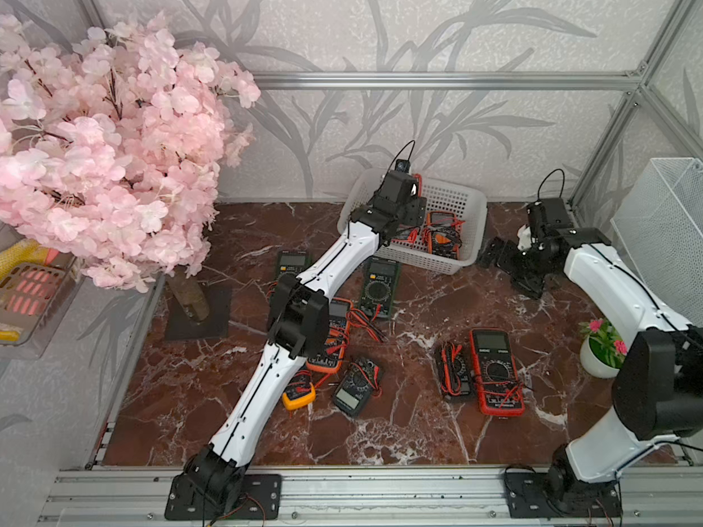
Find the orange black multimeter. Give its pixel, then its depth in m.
(442, 235), 1.078 m
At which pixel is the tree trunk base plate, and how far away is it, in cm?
(215, 325), 96.5 cm
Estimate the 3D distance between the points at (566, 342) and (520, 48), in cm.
67.7
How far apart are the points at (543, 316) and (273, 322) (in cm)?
66.0
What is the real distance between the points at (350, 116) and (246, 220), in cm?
42.0
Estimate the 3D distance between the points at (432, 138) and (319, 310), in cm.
65.2
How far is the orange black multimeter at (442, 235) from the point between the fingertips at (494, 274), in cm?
20.8
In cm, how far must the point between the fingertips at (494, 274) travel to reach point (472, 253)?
9.7
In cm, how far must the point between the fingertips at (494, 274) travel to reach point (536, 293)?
10.2
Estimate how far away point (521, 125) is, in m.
1.09
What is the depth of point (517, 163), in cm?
118.5
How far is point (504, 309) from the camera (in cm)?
101.0
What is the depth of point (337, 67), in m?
0.96
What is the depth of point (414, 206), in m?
0.95
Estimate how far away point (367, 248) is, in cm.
77.0
